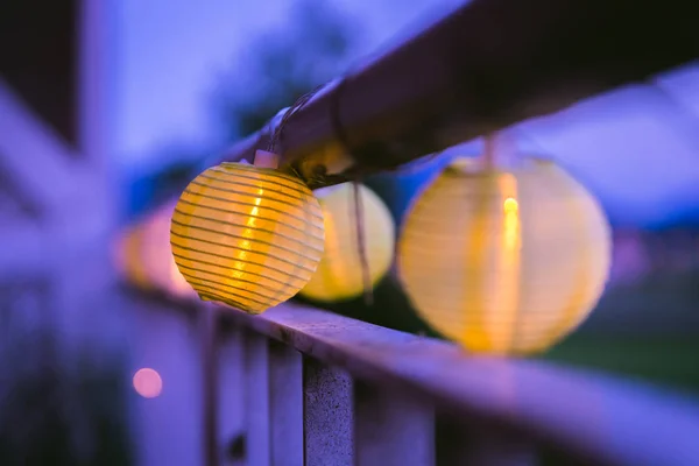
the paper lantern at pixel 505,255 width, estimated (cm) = 8
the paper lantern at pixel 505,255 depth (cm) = 38
